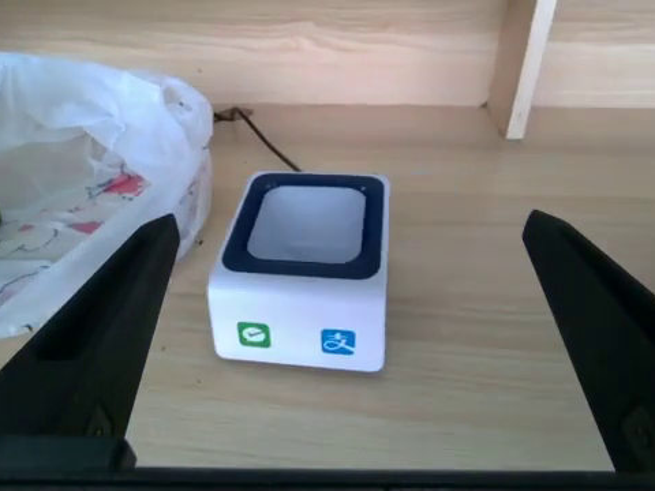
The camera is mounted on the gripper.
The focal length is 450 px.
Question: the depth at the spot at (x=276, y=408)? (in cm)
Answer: 24.6 cm.

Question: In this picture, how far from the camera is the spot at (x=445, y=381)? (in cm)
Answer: 26.0 cm.

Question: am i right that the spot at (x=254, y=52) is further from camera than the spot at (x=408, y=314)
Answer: Yes.

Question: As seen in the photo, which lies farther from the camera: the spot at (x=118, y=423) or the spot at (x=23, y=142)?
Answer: The spot at (x=23, y=142).

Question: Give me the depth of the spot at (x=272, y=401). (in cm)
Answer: 25.0 cm.

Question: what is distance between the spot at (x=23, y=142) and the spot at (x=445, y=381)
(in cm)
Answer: 48.7 cm.

